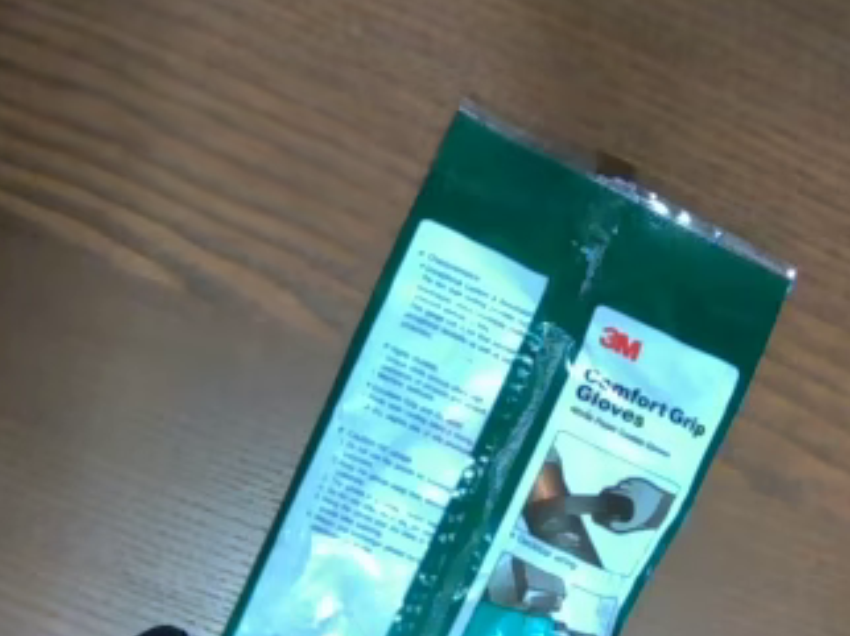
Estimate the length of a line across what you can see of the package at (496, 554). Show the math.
True size ≈ 12.9 cm
Opposite edges: (303, 466), (627, 614)
Apparent size = √((627 - 303)² + (614 - 466)²) = 356 px
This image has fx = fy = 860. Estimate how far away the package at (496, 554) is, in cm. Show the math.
Depth = focal length · true size / apparent size = 860 · 12.9 / 356 = 31.2 cm
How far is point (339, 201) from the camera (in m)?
0.312
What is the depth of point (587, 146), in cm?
31.7
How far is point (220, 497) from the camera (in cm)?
31.4
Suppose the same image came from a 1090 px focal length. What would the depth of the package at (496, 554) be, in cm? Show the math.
Depth = focal length · true size / apparent size = 1090 · 12.9 / 356 = 39.5 cm
